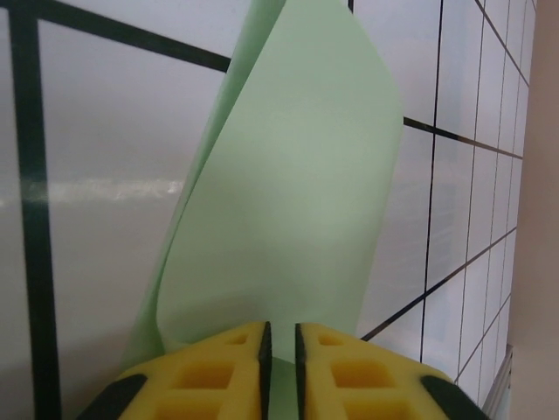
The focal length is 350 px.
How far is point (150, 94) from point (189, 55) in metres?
0.01

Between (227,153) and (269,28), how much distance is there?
0.125ft

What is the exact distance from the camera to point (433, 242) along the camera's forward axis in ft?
0.71

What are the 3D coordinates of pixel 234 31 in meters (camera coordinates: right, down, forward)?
(-0.011, -0.045, 0.086)

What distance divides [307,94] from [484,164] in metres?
0.27

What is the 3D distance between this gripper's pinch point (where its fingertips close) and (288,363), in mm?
22

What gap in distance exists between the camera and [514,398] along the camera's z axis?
59.4cm

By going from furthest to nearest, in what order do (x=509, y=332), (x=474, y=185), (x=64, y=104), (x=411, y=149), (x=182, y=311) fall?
(x=509, y=332) → (x=474, y=185) → (x=411, y=149) → (x=182, y=311) → (x=64, y=104)

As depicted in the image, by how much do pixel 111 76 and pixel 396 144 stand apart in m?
0.13

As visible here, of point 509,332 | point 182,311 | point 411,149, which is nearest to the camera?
point 182,311

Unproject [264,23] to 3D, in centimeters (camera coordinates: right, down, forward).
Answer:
(-0.4, -5.1, 9.4)

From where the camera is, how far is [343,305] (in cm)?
13.9

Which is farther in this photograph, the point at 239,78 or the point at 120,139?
the point at 239,78

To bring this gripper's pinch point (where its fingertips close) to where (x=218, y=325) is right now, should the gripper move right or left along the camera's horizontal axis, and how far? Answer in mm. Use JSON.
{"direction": "left", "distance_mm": 17}

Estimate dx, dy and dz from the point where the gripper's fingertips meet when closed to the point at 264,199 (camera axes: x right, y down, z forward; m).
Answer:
(-0.005, -0.038, 0.005)

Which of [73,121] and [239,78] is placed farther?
[239,78]

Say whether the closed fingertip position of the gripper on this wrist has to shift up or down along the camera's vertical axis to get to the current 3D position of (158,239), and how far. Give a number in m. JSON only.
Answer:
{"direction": "up", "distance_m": 0.028}

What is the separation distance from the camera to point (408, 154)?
0.18 meters

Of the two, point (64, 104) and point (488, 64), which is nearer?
point (64, 104)

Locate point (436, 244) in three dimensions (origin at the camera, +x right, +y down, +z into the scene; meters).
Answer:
(0.103, 0.021, 0.223)

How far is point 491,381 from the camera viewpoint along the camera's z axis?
1.441ft

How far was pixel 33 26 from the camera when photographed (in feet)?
0.18

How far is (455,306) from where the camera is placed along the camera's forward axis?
0.27m

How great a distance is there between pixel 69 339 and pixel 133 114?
45mm

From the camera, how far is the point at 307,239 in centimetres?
11.6

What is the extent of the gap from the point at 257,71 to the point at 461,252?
0.805 ft

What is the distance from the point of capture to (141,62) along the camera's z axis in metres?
0.07
